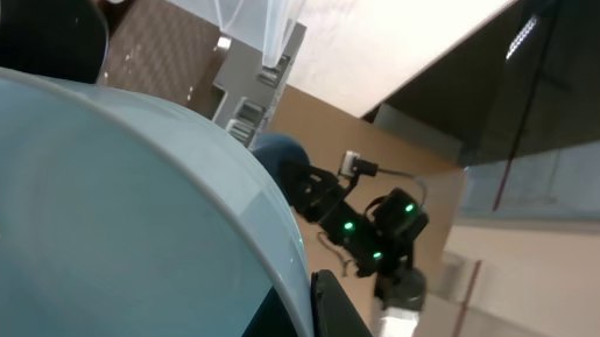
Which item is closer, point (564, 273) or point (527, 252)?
point (564, 273)

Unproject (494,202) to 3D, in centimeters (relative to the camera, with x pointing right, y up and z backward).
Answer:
(113.6, -19.6, -220.3)

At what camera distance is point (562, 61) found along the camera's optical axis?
199.2 cm

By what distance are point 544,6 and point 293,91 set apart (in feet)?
6.176

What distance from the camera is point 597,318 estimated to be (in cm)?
161.6

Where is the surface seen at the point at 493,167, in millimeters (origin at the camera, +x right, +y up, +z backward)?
(1163, 8, -2262)

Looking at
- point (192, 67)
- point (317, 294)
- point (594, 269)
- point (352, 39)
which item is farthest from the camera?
point (594, 269)

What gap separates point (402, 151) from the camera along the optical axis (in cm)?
121.0

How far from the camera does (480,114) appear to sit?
139.6cm

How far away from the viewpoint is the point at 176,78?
0.416 m

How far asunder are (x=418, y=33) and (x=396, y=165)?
56.3 centimetres

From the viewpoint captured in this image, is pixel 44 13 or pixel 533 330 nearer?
pixel 44 13

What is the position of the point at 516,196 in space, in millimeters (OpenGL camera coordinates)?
(1187, -153, -2063)

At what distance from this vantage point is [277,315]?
69 millimetres

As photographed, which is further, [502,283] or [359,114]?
[502,283]

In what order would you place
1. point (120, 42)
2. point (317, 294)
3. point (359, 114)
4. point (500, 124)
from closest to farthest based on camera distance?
1. point (317, 294)
2. point (120, 42)
3. point (359, 114)
4. point (500, 124)

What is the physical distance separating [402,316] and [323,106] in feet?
2.510

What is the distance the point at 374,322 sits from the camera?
57.3 cm

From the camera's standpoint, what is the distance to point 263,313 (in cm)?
7.0

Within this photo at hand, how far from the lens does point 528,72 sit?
216.3 centimetres

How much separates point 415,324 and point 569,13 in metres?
2.211

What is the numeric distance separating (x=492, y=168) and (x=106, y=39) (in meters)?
2.446

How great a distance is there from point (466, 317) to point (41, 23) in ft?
8.378
